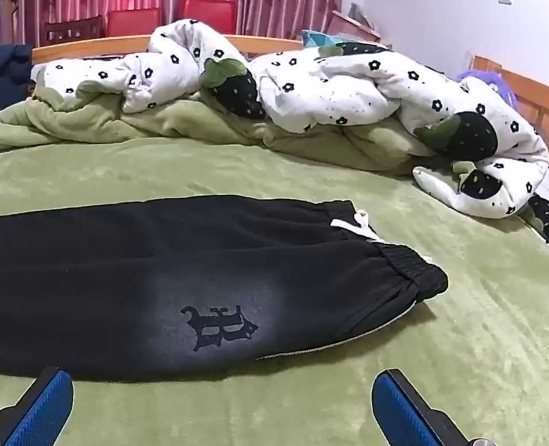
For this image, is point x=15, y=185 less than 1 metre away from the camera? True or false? True
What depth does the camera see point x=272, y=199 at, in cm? 61.8 centimetres
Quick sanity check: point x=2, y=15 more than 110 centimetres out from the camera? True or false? True
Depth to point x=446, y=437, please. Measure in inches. 2.7 inches
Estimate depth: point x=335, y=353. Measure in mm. 345 millimetres
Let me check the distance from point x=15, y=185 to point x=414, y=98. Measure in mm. 854 millimetres
